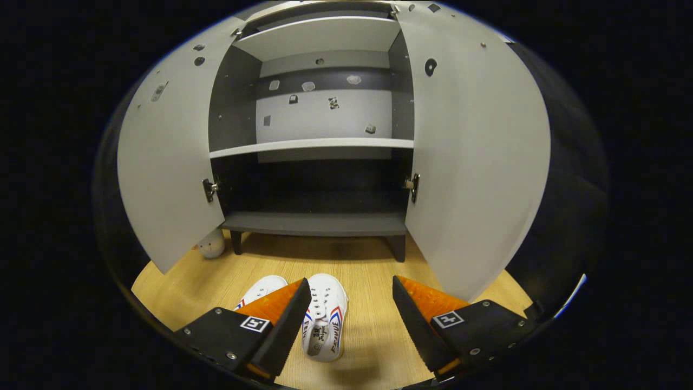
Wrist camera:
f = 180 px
Query: How far is the floor at (368, 265) located from the surface at (333, 310), in millimeters?
Result: 181 millimeters
Query: Which has the larger distance to the camera, the surface at (255, 180) or the floor at (368, 265)?
Result: the surface at (255, 180)
Query: Straight-line distance, the surface at (461, 133) to the surface at (417, 75), in millimeters?
Result: 172 millimeters
Query: Please report the distance between the lens and the surface at (252, 241). I need it in millimeters.
Result: 470 millimeters
Query: Work out how far the surface at (417, 75) is from the camera's viewpoint. I need it in millimeters.
Result: 211 millimeters
Query: I need to know: is the surface at (461, 133) over 370 millimeters from the camera?
Result: no
Query: The surface at (333, 310) farther than the surface at (451, 175) by, in millimeters?
Result: 42 millimeters
